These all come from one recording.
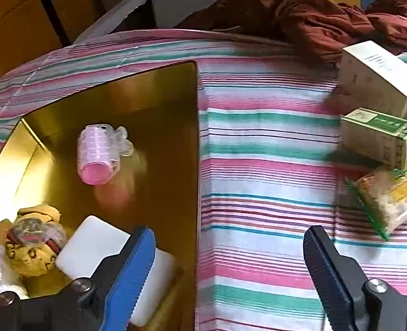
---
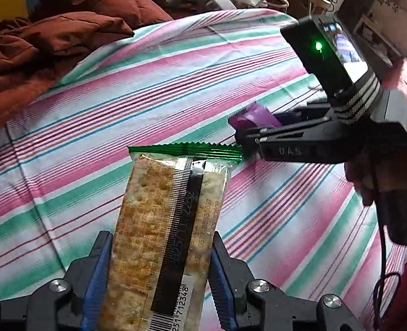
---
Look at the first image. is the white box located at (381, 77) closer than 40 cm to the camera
yep
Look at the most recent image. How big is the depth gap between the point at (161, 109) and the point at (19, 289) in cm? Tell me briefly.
It's 14 cm farther away.
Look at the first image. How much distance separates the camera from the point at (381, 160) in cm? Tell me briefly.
It's roughly 20 cm from the lens.
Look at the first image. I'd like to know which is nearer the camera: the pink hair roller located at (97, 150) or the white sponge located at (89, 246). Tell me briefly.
That would be the white sponge.
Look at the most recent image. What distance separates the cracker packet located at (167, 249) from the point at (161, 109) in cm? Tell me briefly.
20 cm
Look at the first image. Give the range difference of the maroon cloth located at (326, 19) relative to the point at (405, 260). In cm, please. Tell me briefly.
Around 14 cm, I think.
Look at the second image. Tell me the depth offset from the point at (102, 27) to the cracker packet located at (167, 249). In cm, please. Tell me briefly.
Depth difference is -16 cm.
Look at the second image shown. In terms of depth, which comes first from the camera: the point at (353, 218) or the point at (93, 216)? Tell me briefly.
That's the point at (93, 216).
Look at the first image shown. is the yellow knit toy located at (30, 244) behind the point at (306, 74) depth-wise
nope
